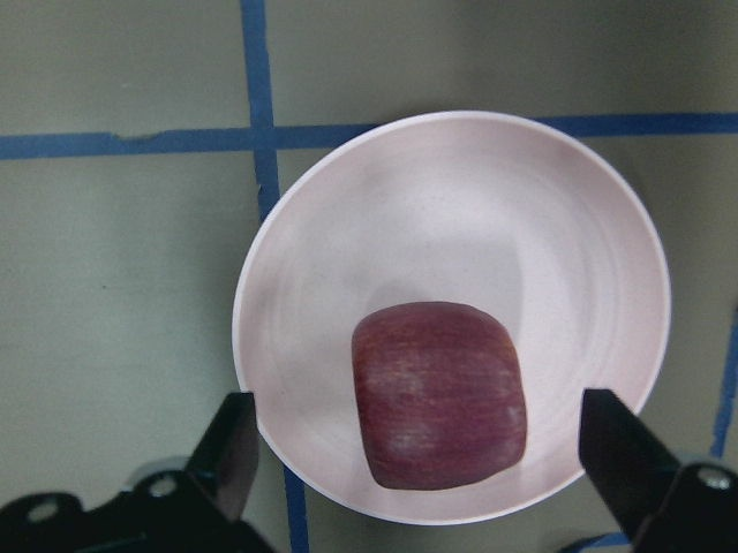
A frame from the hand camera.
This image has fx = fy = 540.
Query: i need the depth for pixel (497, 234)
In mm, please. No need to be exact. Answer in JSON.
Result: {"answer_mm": 250}
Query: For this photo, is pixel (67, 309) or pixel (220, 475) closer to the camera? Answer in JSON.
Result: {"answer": "pixel (220, 475)"}
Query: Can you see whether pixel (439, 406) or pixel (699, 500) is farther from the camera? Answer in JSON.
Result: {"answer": "pixel (439, 406)"}
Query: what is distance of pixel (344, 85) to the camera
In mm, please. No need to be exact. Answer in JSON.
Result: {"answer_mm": 229}
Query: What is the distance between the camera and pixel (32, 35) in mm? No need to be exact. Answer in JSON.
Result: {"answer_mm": 211}
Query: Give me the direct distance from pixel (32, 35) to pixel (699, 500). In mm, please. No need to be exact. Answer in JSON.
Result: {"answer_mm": 262}
